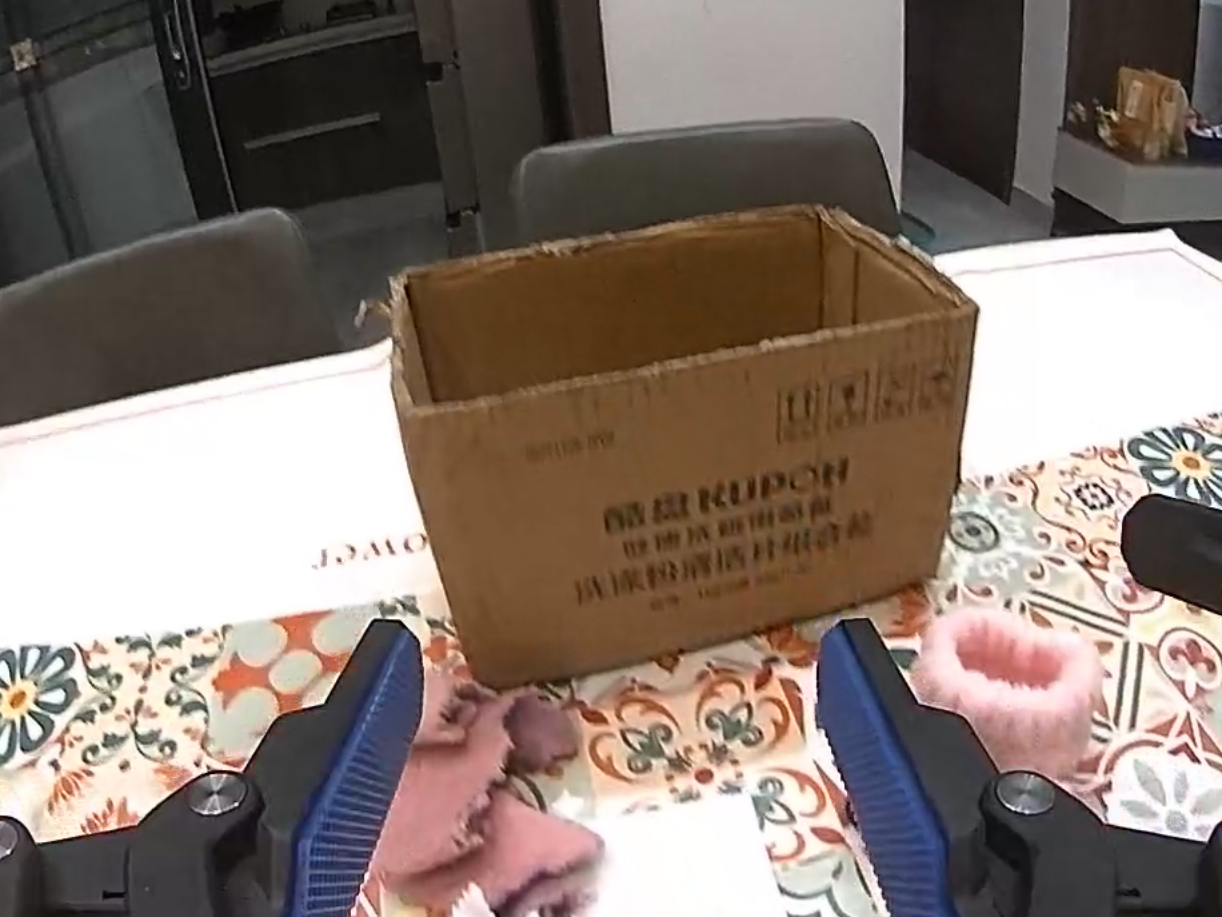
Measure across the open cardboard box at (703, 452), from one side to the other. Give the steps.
Actual size ≈ 20.8 cm
Opposite edges: (660, 224), (739, 637)
Apparent size = √((739 − 660)² + (637 − 224)²) = 420 px
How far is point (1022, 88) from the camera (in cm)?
254.8
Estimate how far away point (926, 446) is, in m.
0.33
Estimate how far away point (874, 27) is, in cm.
137.2
